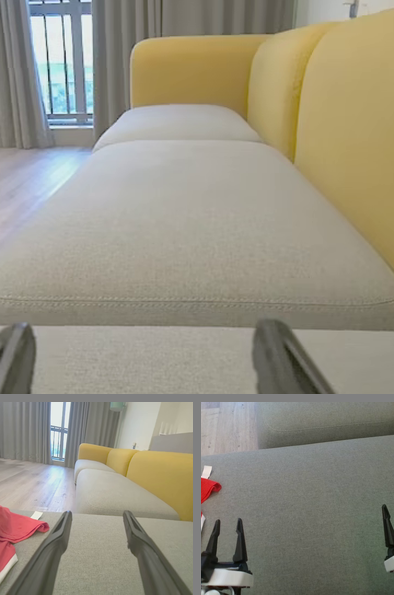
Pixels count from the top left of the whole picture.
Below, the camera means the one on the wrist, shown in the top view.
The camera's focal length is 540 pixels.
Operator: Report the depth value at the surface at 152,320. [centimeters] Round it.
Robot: I'd say 60 centimeters.
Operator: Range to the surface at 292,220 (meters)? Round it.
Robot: It's 0.84 meters away.
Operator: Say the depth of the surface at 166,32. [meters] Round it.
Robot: 3.63 meters from the camera.
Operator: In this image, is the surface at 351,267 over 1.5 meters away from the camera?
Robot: No.
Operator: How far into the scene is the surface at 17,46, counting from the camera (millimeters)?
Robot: It's about 3622 millimeters away.
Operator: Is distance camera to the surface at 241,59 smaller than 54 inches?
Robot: No.
